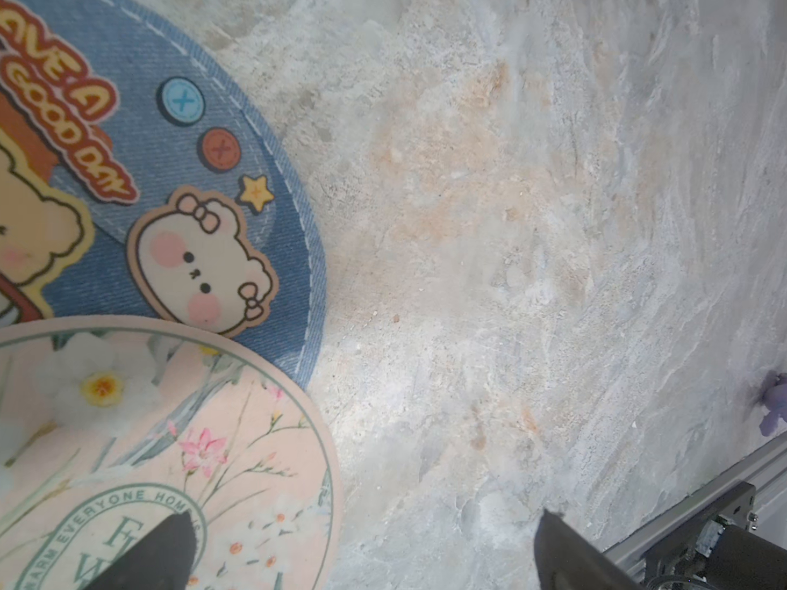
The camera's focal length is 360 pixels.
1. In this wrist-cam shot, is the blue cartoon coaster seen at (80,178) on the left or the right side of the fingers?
Left.
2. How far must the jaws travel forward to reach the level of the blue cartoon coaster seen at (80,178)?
5.6 cm.
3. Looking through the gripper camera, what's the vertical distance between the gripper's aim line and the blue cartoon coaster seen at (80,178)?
Up by 7.3 cm.
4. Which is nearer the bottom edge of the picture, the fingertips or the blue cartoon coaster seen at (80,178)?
The fingertips.
